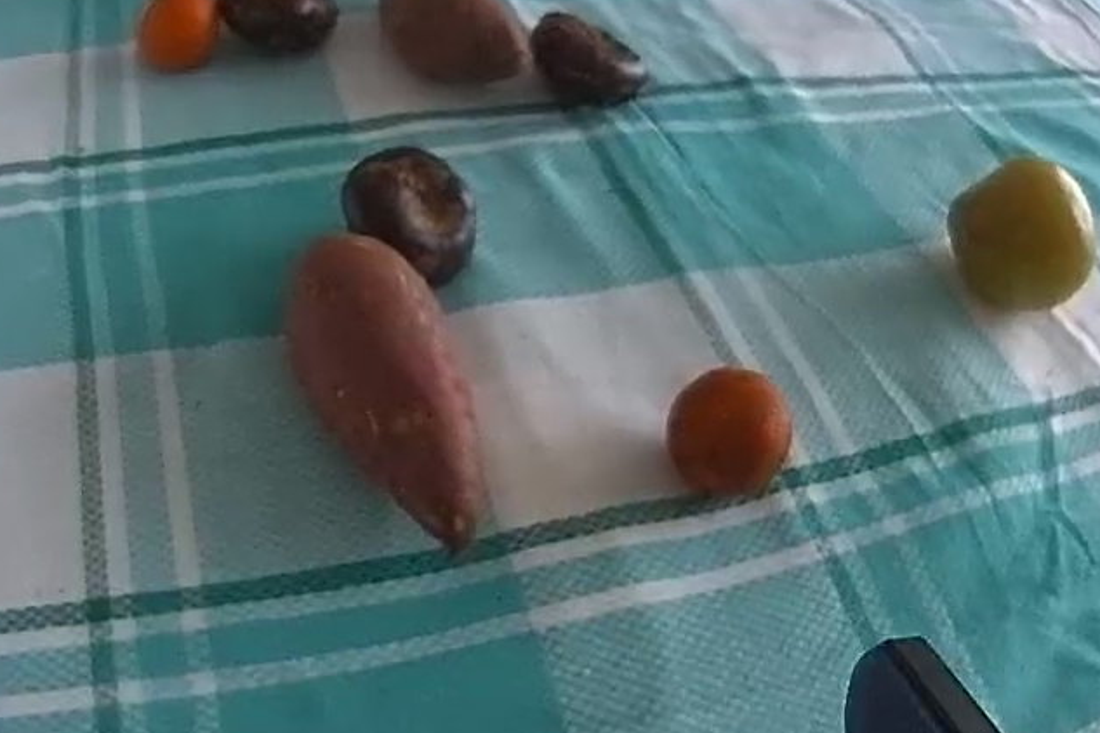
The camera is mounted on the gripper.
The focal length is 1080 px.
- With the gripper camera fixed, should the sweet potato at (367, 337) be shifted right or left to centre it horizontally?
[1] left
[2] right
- 2
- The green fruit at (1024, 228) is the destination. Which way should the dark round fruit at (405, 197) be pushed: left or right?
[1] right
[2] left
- 1
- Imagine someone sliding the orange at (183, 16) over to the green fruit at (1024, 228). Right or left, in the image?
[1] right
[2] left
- 1
